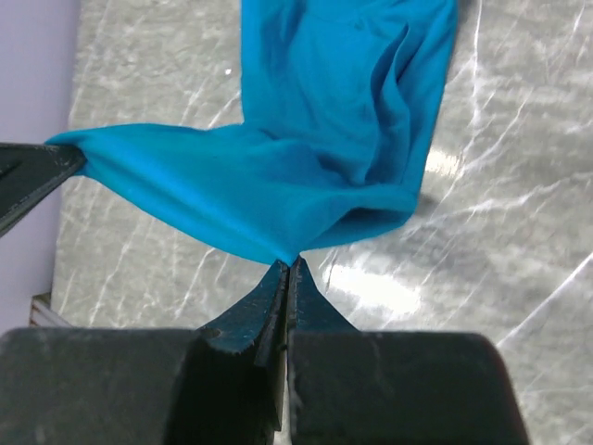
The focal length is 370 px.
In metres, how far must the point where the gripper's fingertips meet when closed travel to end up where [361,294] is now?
0.208

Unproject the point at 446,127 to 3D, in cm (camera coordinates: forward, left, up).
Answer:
(29.9, -11.7, 7.7)

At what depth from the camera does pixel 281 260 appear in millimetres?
137

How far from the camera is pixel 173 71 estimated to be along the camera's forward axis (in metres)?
0.457

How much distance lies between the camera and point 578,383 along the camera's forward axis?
0.261 metres

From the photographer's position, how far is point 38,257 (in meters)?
0.650

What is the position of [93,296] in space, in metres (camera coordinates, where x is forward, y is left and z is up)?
(0.567, 0.331, -0.118)

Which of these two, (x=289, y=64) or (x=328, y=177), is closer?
(x=328, y=177)

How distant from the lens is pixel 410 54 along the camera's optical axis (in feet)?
0.965

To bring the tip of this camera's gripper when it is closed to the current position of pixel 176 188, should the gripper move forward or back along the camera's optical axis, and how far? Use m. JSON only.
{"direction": "forward", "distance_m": 0.021}

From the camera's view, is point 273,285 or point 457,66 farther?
point 457,66

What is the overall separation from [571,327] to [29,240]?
768mm

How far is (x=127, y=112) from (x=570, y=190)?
520 millimetres

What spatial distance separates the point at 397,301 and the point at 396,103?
0.560 feet

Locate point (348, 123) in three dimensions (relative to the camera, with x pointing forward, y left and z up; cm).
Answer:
(32.4, -4.0, 8.6)

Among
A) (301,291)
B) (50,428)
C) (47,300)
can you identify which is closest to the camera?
(50,428)

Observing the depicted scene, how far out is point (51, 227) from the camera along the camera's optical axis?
0.651 meters

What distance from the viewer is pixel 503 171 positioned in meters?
0.280

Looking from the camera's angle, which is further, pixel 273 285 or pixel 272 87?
pixel 272 87

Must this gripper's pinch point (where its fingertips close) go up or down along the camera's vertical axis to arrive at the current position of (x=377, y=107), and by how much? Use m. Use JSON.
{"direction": "up", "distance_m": 0.114}

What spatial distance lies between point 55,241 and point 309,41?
23.54 inches

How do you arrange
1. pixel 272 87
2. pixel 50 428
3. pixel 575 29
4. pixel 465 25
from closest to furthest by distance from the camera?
pixel 50 428 → pixel 575 29 → pixel 465 25 → pixel 272 87

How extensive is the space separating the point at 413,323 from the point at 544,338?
9.7cm

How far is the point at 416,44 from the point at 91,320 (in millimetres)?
594

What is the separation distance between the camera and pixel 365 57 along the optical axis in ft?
1.032

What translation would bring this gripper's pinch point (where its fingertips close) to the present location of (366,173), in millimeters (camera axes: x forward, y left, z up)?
(163, -59, 58)

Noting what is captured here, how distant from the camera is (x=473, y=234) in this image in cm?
29.3
